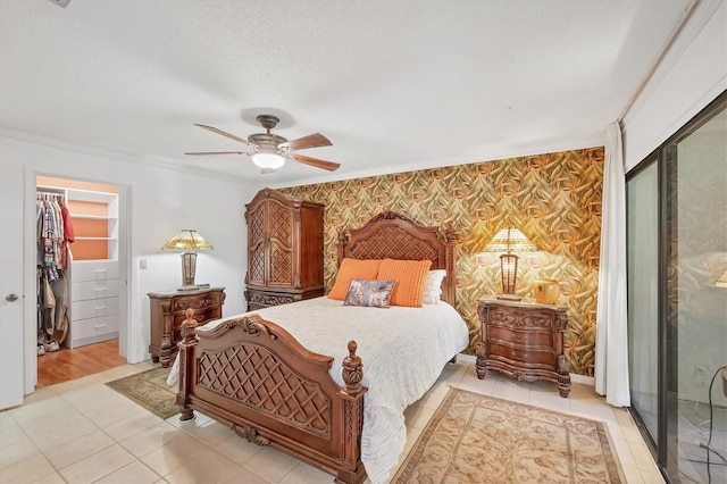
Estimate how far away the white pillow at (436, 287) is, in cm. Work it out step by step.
Edge pixels: (438, 269), (430, 304)
Actual span ≈ 41.0 cm
Span in the image = √((438 - 430)² + (304 - 269)²) = 36 px
Focal length ≈ 310 px
Distance = focal length × actual span / span in the image = 310 × 41.0 / 36 = 353.1 cm
